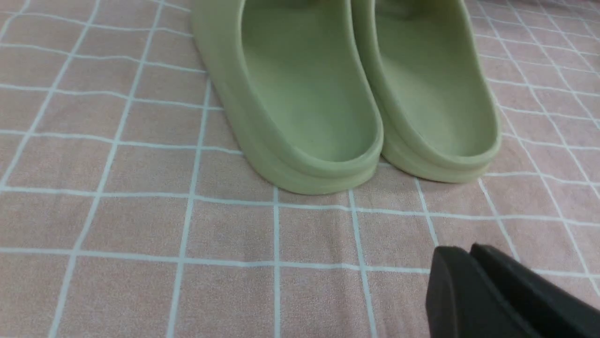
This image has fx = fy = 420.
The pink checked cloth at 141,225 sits 23 cm from the camera.
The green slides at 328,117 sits 29 cm from the camera.
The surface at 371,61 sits 30 cm from the camera.
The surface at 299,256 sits 23 cm from the camera.
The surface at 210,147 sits 27 cm from the camera.
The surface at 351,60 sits 30 cm from the camera.
